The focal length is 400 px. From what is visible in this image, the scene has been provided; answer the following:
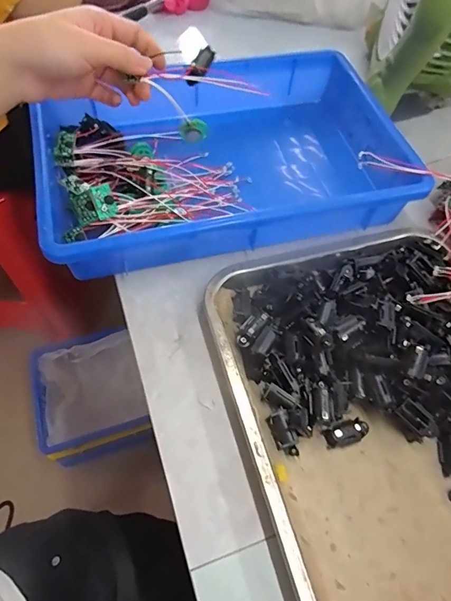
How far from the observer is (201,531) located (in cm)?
28.1

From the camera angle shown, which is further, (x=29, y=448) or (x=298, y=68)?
(x=29, y=448)

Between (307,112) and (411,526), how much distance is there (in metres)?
0.467

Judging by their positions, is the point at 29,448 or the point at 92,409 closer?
the point at 92,409

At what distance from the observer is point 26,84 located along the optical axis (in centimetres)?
30.0

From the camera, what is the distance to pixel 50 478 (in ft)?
3.508

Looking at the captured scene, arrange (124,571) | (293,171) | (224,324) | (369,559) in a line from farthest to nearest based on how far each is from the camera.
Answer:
1. (293,171)
2. (124,571)
3. (224,324)
4. (369,559)

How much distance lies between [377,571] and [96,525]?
30.6 cm

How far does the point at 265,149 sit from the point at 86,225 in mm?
260

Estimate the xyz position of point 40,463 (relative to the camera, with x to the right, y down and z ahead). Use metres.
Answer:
(-0.499, 0.439, 1.079)

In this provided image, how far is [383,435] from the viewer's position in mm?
321

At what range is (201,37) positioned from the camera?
2.174 ft

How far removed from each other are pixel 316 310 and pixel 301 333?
31mm

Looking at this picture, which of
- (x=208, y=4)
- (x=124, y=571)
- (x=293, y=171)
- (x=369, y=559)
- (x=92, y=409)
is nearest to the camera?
(x=369, y=559)

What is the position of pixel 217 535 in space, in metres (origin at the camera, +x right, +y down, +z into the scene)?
(-0.006, 0.165, 0.281)

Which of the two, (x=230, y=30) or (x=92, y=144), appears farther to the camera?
(x=230, y=30)

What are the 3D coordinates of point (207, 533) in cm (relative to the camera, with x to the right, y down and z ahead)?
(-1.2, 16.4, 28.1)

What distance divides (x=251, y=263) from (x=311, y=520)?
218 mm

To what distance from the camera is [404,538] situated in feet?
0.919

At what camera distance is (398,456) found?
0.312 metres

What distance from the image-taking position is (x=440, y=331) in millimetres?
331

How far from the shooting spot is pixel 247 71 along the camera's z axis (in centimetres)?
48.8

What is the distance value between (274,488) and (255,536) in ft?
0.123
